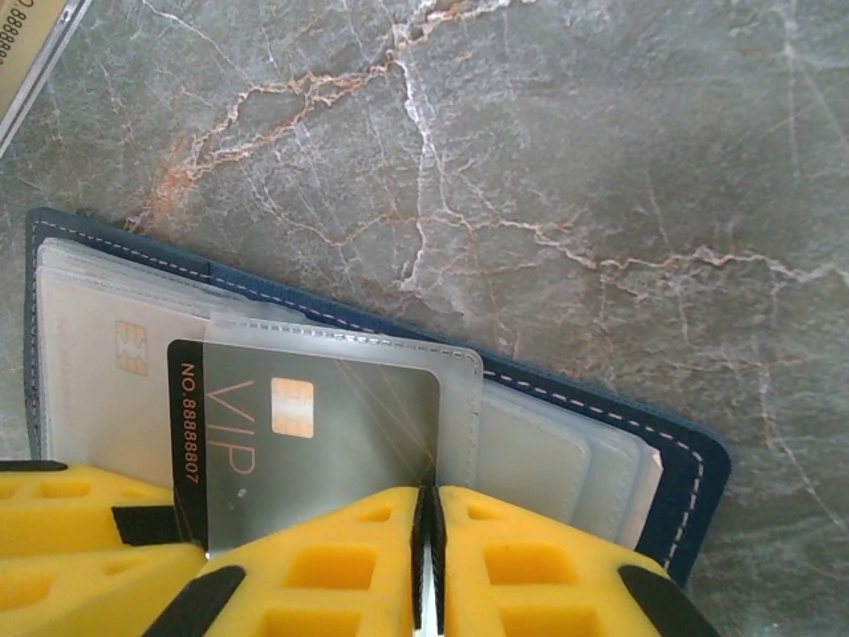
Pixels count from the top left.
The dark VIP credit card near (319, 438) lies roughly 2.4 centimetres from the fingertips.
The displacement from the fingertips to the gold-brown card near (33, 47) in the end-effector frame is 9.4 centimetres left, 7.6 centimetres up and 6.8 centimetres forward.
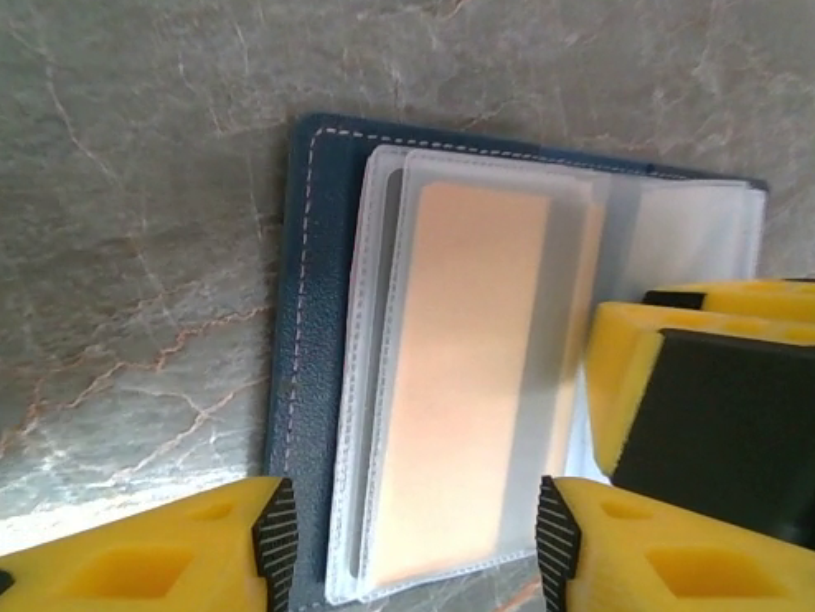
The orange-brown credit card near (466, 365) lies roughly 5.0 centimetres from the fingertips.
